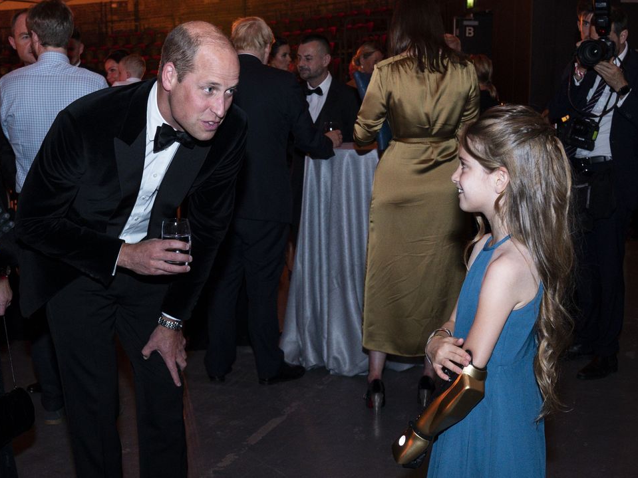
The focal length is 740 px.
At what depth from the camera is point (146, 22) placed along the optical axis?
14.3 m

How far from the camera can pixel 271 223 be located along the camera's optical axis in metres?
3.72

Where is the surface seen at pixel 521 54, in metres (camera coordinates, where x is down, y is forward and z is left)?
(-2.27, 9.06, -2.49)

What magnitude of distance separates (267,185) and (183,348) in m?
1.50

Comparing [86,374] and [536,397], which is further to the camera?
[86,374]

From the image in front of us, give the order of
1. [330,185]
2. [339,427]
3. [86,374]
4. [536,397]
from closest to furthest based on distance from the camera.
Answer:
[536,397]
[86,374]
[339,427]
[330,185]

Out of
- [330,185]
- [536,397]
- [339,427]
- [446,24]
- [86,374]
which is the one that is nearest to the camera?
[536,397]

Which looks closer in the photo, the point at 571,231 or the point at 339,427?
the point at 571,231

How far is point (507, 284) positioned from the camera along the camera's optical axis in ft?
5.55

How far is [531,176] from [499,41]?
28.0 feet

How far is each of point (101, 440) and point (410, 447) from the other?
42.2 inches

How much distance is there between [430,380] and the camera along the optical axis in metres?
3.54

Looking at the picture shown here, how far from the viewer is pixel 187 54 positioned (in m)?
1.92

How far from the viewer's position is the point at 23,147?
336 cm

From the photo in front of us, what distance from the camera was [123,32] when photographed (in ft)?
47.2

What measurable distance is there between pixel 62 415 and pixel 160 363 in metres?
1.43

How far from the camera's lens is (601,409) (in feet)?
11.3

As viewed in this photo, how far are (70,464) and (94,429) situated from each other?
0.88 meters

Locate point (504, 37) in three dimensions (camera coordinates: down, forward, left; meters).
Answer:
(-2.62, 9.56, -2.41)

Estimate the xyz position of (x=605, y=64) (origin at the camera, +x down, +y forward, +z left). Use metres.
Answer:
(-0.85, 3.60, -1.40)

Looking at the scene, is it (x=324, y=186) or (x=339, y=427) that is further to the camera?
(x=324, y=186)

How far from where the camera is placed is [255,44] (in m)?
3.68

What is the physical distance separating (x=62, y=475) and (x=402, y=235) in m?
1.82
